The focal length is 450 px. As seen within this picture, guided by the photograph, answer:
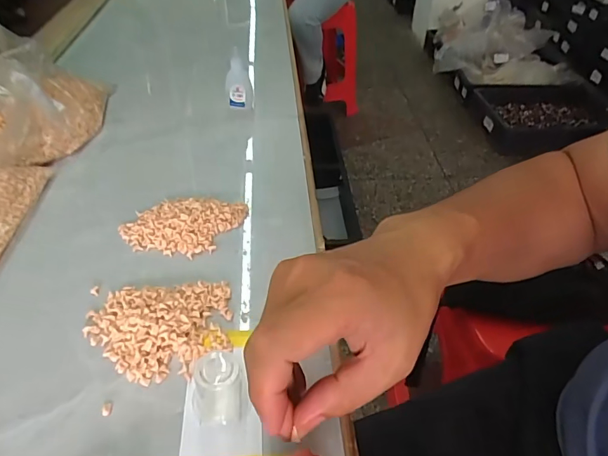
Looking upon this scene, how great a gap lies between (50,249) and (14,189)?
0.269ft

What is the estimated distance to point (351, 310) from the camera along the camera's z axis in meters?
0.210

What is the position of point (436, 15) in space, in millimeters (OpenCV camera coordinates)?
(709, -1134, 2397)

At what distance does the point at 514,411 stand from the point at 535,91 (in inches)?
77.50

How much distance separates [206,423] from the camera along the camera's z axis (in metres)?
0.284

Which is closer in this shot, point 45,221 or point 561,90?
point 45,221

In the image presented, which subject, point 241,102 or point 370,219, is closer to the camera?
point 241,102

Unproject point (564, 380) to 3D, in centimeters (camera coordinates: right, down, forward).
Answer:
(24.1, 14.1, 41.8)

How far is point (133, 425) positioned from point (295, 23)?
1.368 metres

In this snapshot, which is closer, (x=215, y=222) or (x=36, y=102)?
(x=215, y=222)

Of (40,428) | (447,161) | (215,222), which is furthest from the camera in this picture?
(447,161)

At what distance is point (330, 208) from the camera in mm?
1535

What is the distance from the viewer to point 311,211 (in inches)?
18.00

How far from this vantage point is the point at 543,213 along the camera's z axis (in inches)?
13.50

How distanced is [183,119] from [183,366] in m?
0.339

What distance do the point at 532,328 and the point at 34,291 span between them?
65.6cm

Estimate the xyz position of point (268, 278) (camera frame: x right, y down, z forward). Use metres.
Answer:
(-0.030, 0.042, 0.378)

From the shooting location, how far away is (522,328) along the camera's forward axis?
683 millimetres

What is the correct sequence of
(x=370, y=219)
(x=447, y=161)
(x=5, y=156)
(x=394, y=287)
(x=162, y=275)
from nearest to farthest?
(x=394, y=287) → (x=162, y=275) → (x=5, y=156) → (x=370, y=219) → (x=447, y=161)

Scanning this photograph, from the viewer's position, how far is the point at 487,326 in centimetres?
68.3

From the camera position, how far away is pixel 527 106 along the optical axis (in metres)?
1.940

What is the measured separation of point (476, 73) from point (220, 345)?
2.098 meters

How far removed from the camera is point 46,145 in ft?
1.591
